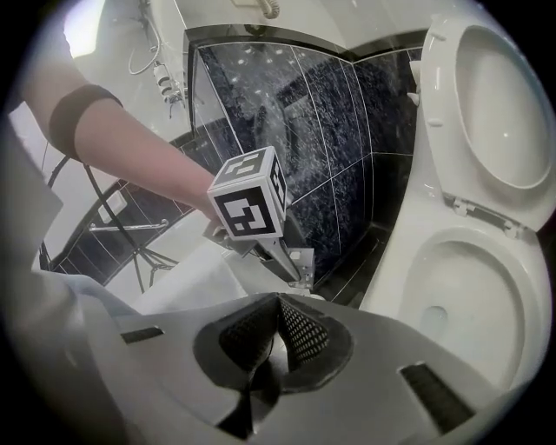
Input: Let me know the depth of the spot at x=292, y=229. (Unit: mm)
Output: 239
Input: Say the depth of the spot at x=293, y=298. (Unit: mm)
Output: 96
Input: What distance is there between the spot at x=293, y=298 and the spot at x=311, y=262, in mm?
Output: 127
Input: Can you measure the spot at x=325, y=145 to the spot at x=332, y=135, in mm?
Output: 49
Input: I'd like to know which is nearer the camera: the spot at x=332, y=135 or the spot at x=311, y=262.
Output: spot at x=311, y=262
